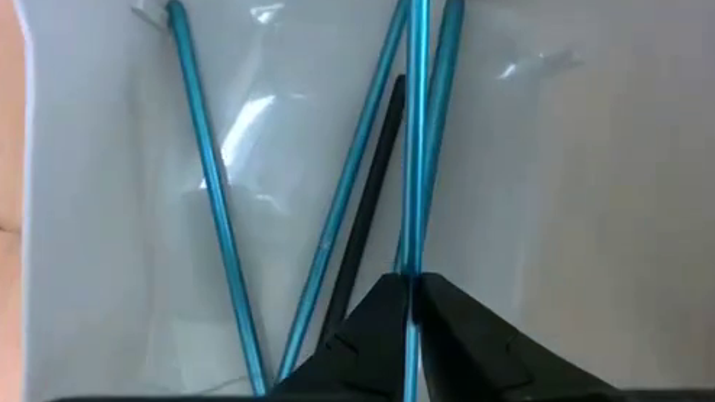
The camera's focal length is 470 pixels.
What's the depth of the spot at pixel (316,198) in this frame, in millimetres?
155 millimetres
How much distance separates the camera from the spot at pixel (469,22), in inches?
6.0 inches
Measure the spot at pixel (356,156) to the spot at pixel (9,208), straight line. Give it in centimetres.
11.1 centimetres
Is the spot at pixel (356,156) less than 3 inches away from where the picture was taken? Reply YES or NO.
NO
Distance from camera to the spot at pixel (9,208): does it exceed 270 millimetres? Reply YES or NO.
NO
